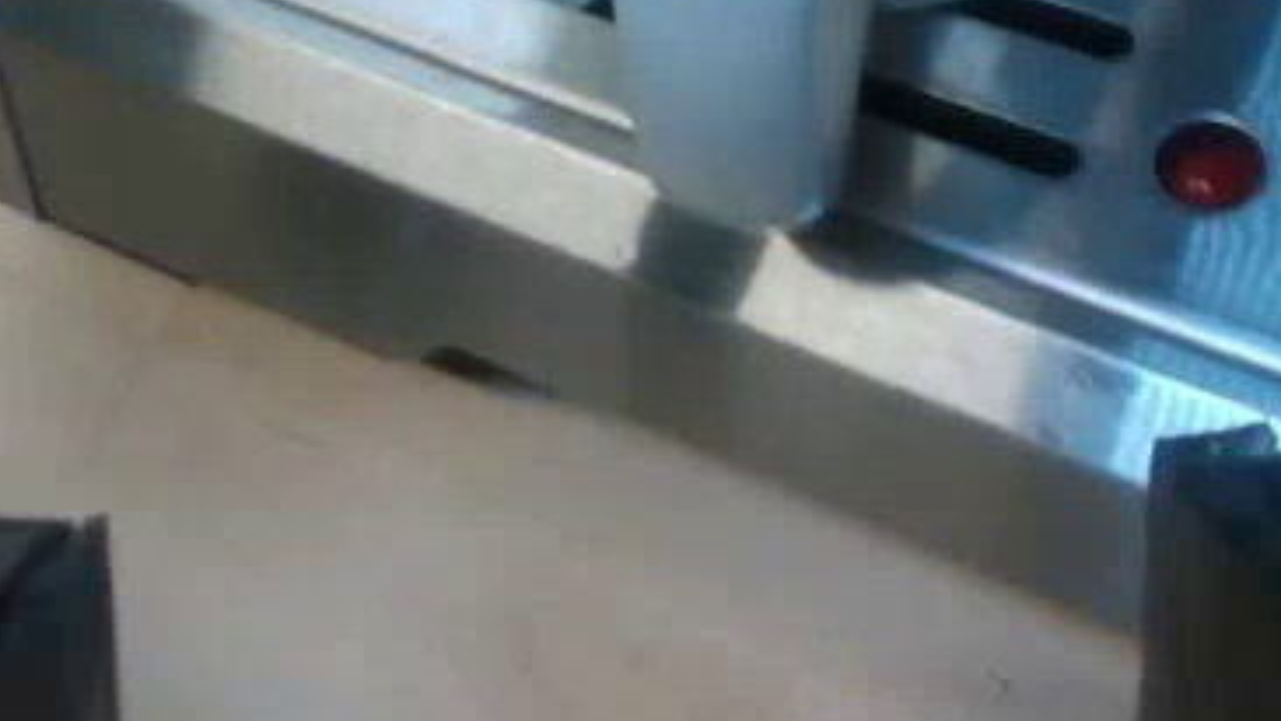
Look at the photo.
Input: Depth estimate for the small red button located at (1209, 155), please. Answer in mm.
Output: 223 mm
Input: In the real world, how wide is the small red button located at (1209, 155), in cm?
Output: 1.0 cm
